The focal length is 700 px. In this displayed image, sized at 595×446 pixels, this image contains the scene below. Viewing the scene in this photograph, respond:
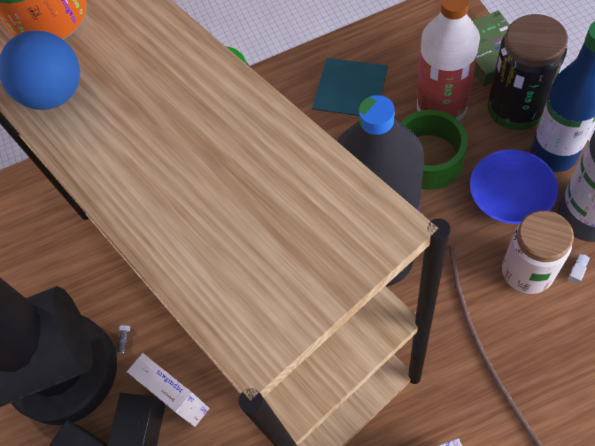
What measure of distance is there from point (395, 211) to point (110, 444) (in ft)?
1.56

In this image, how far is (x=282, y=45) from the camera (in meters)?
1.96

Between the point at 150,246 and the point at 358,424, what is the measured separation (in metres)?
0.41

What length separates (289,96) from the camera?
3.273 ft

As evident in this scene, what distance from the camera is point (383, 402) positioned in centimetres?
78.1

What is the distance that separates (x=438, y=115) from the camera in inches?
35.40

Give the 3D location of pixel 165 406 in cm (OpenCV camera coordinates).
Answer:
(-15.6, 21.6, 82.0)

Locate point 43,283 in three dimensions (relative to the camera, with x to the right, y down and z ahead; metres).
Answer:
(-0.332, 0.079, 0.909)

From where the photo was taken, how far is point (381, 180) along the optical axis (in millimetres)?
469

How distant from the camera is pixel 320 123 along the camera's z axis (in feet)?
3.19

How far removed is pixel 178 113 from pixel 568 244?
44.9 centimetres

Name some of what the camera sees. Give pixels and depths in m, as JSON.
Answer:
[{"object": "jar", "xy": [537, 251], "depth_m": 0.740}, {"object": "tile", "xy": [348, 85], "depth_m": 0.992}, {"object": "bowl", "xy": [513, 185], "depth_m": 0.893}, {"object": "box", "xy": [168, 389], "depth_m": 0.742}]

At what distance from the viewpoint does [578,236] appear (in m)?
0.85

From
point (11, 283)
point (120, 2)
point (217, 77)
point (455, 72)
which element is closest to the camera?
point (217, 77)

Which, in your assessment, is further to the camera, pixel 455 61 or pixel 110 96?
pixel 455 61

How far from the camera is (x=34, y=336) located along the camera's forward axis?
0.70 m

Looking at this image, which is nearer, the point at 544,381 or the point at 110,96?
the point at 110,96

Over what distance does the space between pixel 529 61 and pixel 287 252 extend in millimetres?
492
